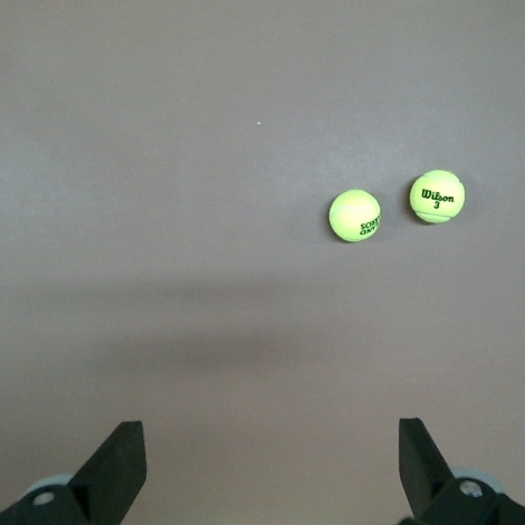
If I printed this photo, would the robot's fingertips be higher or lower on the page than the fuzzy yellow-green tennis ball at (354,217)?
lower
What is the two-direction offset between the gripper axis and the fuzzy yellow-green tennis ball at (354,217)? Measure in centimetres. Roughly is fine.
8 right, then 8 up
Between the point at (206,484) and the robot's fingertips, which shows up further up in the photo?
the robot's fingertips
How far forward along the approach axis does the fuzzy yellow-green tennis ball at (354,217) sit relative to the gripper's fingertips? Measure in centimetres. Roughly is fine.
39
